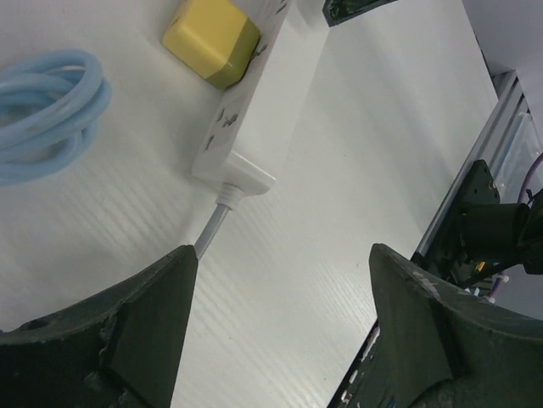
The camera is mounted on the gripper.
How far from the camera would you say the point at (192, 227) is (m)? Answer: Around 0.220 m.
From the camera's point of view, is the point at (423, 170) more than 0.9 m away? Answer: Nope.
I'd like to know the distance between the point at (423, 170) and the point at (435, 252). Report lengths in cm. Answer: It comes to 8.5 cm.
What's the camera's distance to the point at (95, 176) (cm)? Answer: 19.1 cm from the camera.
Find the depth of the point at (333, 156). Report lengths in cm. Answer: 29.4 cm, roughly.
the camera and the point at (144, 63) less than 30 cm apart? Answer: Yep.
